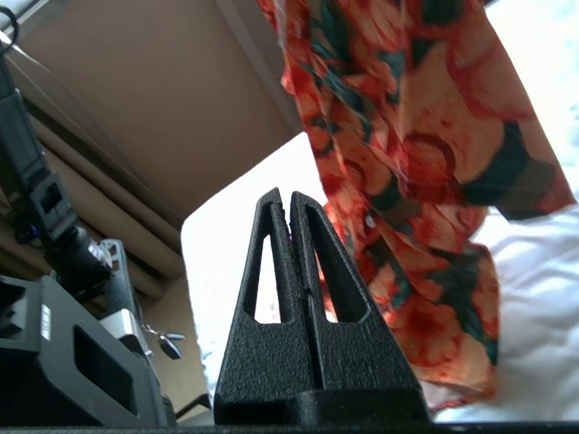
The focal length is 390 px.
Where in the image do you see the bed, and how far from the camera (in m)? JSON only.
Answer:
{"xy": [564, 252], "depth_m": 0.528}

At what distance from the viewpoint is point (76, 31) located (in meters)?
1.255

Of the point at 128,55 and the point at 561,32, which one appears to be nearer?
the point at 561,32

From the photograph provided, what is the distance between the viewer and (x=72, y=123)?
4.105ft

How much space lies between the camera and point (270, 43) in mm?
1628

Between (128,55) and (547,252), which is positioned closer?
(547,252)

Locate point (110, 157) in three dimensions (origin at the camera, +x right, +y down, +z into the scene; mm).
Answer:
(-671, -224, 1390)

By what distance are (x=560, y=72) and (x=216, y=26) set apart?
3.927ft

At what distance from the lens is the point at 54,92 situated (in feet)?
3.957

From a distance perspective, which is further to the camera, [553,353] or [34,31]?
[34,31]

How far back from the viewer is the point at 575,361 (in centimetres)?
45.3

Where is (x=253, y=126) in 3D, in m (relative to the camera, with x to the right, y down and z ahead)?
(-0.171, -0.413, 1.755)

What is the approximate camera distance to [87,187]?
1353 mm

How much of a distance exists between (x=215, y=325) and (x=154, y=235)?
3.397ft

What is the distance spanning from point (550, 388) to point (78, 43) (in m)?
1.530

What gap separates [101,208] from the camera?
139.7 cm

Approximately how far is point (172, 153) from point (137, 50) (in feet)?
1.382

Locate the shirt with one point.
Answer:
[414, 138]

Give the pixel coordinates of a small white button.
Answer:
(370, 222)

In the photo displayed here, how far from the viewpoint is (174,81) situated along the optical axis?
1491mm
